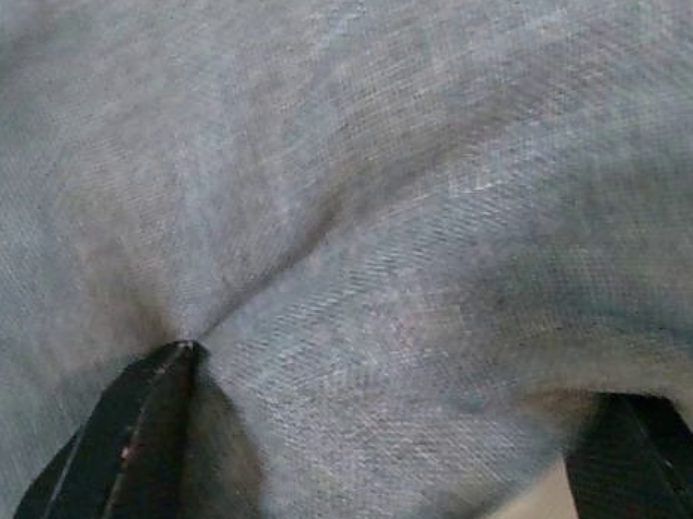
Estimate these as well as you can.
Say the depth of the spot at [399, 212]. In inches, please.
The spot at [399, 212] sits about 3.4 in away.

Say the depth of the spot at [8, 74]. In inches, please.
The spot at [8, 74] sits about 3.8 in away.

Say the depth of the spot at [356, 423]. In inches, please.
The spot at [356, 423] sits about 3.6 in away.

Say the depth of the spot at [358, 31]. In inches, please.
The spot at [358, 31] sits about 3.5 in away.

